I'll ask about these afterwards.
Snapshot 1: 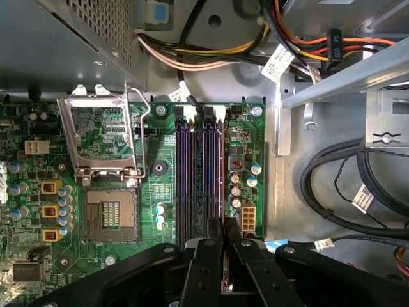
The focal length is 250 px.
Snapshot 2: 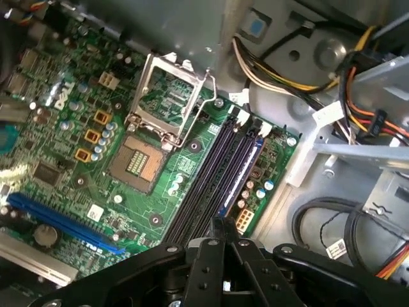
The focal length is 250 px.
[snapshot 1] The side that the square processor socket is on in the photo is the left.
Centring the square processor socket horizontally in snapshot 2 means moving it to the right.
